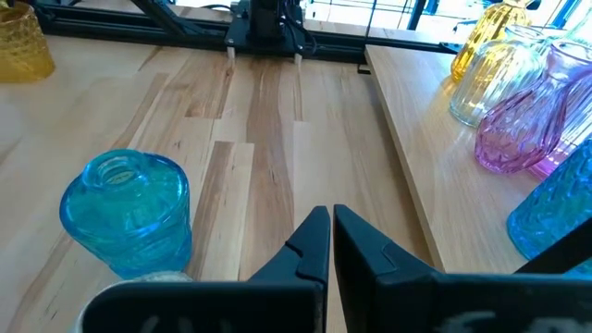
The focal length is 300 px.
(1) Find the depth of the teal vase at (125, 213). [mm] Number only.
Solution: 168
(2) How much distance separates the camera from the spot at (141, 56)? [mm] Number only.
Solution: 451
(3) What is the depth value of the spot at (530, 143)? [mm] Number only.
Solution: 252
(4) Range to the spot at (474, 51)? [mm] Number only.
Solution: 379
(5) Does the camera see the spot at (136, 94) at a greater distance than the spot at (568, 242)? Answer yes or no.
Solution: yes
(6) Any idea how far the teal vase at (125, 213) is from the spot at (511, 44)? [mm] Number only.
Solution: 354
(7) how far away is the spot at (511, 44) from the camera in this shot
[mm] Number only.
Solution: 286
